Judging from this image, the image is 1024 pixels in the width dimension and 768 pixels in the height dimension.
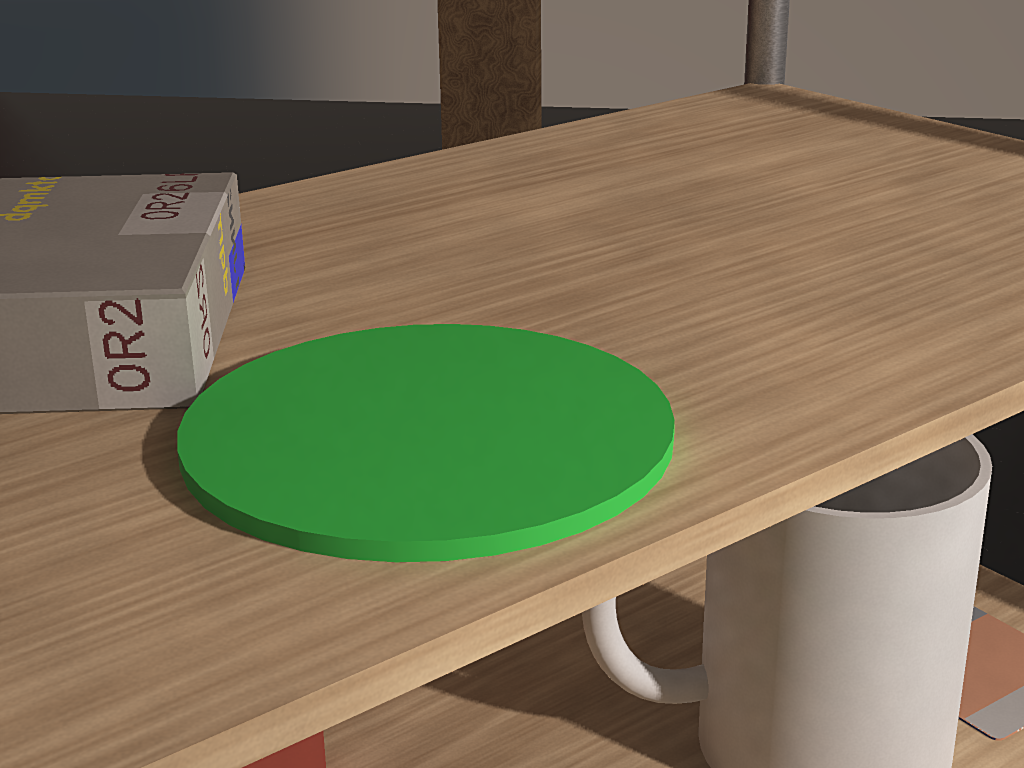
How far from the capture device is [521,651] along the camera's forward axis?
501 millimetres

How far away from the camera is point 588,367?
0.314 m

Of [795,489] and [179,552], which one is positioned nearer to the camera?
[179,552]

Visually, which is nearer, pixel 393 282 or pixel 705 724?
pixel 393 282

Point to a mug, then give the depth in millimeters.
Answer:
[834,627], 395 millimeters

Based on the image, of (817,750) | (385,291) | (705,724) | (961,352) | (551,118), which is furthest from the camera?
(551,118)

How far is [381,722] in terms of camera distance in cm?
46.7

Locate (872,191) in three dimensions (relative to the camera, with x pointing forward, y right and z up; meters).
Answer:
(0.437, 0.105, 0.056)

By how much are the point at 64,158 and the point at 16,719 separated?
3903 mm

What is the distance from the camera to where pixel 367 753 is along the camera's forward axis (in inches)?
17.83

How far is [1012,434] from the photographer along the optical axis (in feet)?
7.767

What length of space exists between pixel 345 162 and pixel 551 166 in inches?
135.27

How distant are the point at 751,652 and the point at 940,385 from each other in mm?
126

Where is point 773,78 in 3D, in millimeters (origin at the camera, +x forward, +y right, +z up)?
(561, 98, 115)

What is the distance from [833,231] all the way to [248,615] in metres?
0.226

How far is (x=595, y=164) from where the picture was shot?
1.531 feet

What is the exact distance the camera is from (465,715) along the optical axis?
1.540ft

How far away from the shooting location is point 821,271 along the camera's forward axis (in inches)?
14.82
